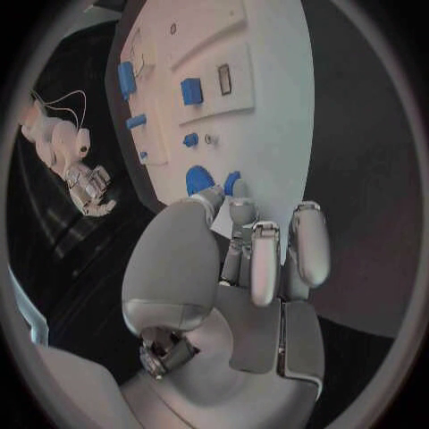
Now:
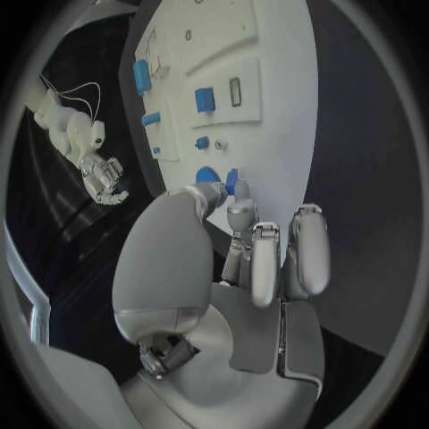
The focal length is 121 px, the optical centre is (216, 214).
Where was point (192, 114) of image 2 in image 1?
[179, 110]
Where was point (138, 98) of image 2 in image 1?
[123, 102]
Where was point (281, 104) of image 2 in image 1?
[276, 88]
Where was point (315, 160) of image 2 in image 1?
[314, 146]
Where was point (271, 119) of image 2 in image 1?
[265, 105]
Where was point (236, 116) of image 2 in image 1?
[226, 106]
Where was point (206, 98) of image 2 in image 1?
[194, 90]
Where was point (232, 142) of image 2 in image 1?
[224, 135]
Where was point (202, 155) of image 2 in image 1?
[191, 154]
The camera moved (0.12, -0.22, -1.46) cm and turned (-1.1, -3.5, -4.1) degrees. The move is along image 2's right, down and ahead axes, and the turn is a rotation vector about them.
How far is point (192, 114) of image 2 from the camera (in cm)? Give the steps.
In image 1: (179, 110)
Lens distortion: too large to triangulate
Depth ≈ 15.6 cm
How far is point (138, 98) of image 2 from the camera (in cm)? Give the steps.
In image 1: (123, 102)
Lens distortion: too large to triangulate
Depth ≈ 26.7 cm
